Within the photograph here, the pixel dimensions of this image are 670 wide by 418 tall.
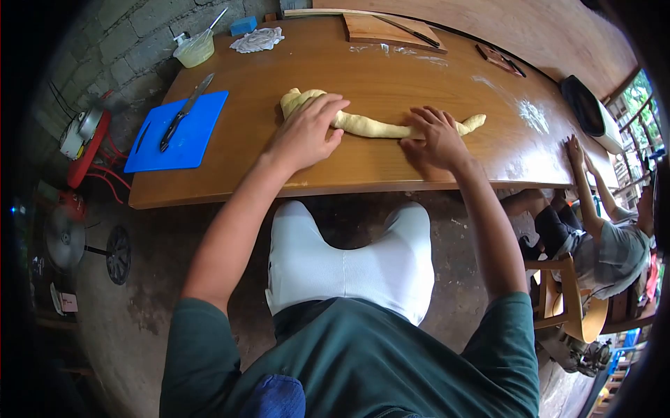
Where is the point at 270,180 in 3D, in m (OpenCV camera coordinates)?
(-0.107, -0.042, 0.295)

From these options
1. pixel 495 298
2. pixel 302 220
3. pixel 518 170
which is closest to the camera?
pixel 495 298

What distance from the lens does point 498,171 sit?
437 millimetres

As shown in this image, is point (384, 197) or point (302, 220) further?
point (384, 197)

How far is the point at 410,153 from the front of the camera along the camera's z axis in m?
0.40

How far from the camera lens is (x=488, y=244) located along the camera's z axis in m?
0.30

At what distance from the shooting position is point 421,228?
2.083ft

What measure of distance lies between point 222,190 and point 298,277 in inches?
11.76

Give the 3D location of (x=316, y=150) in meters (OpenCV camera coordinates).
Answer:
(-0.043, -0.091, 0.320)

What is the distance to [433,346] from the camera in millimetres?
271

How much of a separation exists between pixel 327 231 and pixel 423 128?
2.696 ft

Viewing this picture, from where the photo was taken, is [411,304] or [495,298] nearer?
[495,298]

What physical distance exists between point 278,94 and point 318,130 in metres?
0.27

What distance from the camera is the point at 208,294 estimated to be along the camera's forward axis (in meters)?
0.24

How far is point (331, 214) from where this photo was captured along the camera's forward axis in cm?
112.6

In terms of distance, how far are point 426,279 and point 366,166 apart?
0.40 m

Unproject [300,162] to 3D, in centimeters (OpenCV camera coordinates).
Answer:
(-6.5, -7.1, 31.2)

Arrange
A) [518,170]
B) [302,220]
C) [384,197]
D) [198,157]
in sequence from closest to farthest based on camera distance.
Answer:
[198,157], [518,170], [302,220], [384,197]

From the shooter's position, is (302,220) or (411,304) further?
(302,220)

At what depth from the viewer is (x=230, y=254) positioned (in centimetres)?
27.2

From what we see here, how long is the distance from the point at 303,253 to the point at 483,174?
481 millimetres

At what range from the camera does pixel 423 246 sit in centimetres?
60.7

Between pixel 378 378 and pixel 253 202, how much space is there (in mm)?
281
